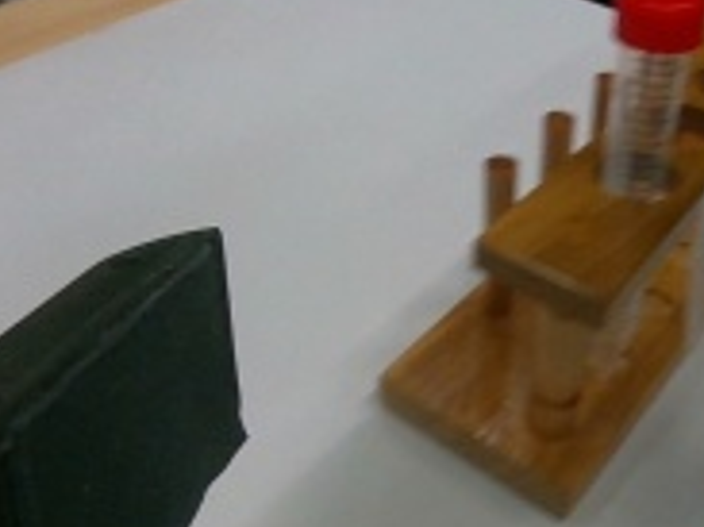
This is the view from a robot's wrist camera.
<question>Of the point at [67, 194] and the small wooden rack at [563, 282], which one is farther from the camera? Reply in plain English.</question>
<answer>It would be the point at [67, 194].</answer>
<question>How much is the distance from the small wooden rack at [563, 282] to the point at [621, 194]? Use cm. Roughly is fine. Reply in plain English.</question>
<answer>Looks like 4cm.</answer>
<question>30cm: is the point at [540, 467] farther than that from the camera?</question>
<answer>no</answer>
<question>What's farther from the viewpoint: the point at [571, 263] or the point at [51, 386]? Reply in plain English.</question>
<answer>The point at [571, 263].</answer>
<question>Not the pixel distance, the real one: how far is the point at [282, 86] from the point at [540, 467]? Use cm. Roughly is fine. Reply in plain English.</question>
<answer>roughly 24cm</answer>
